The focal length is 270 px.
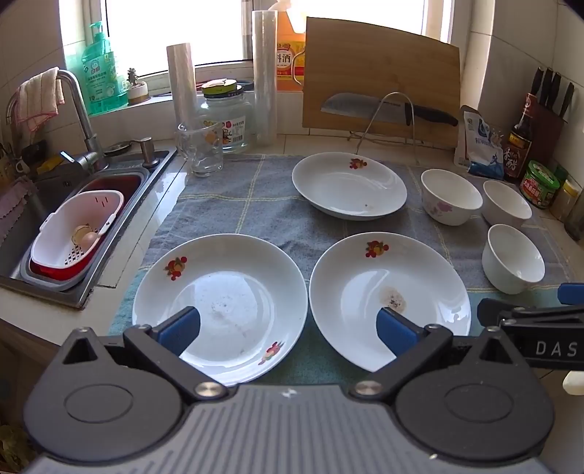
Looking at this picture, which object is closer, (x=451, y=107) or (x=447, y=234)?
(x=447, y=234)

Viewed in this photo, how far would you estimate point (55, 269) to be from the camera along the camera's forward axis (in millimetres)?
322

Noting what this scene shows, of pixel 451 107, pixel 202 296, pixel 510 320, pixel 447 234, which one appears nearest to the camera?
pixel 510 320

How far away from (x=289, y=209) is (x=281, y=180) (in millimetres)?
84

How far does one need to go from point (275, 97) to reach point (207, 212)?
0.295 metres

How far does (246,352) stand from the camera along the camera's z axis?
24.6cm

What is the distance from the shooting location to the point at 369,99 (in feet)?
1.552

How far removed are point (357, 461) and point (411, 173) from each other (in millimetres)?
553

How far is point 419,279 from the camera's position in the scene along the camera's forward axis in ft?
0.993

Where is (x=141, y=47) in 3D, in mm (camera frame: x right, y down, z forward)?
(-435, -584, 553)

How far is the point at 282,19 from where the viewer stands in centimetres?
43.5

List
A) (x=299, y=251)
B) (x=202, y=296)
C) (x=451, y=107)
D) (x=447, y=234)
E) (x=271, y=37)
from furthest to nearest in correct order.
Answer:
(x=451, y=107) → (x=271, y=37) → (x=447, y=234) → (x=299, y=251) → (x=202, y=296)

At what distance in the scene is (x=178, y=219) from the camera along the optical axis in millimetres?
381

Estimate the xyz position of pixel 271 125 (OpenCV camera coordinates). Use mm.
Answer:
(-38, -257, 547)

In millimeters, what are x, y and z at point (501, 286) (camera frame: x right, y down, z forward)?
(285, 56, 280)

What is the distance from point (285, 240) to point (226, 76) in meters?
0.540

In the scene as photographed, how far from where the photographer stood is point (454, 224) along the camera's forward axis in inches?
14.65

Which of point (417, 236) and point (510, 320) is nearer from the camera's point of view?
point (510, 320)

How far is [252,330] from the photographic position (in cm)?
26.2

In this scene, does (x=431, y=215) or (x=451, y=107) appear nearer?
(x=431, y=215)

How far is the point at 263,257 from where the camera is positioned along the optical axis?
30.8cm

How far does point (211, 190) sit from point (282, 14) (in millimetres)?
423

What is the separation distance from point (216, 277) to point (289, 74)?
18.57 inches
